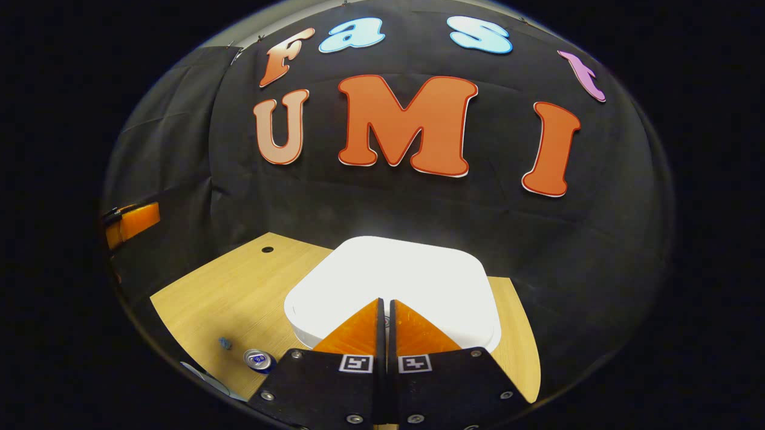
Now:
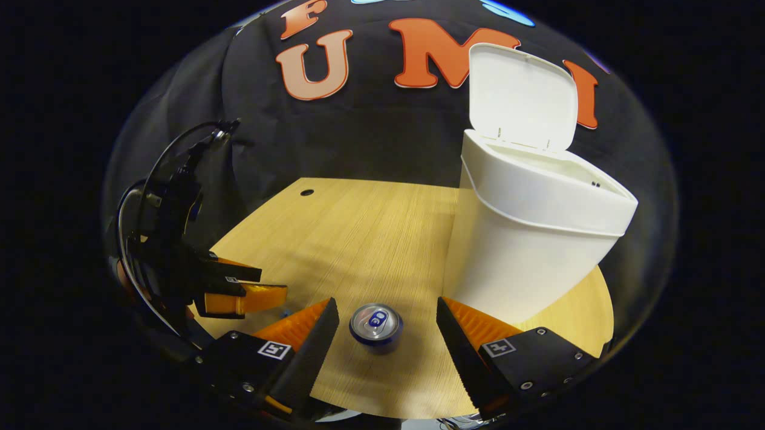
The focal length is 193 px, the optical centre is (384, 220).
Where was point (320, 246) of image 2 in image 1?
[258, 302]
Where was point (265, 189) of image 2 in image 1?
[236, 236]
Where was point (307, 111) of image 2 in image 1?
[273, 173]
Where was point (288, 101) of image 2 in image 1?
[260, 158]
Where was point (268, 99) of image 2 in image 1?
[245, 152]
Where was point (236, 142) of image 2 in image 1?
[215, 188]
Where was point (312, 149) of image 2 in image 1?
[277, 209]
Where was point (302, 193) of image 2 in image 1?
[263, 249]
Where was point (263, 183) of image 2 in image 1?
[235, 231]
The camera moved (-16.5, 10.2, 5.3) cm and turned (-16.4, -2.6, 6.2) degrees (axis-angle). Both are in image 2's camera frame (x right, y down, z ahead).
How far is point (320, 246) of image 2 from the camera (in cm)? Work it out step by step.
In image 1: (258, 302)
Lens distortion: too large to triangulate
Depth by eye ~ 44.8 cm
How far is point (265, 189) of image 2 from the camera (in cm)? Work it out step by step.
In image 1: (236, 236)
Lens distortion: too large to triangulate
Depth by eye ~ 70.7 cm
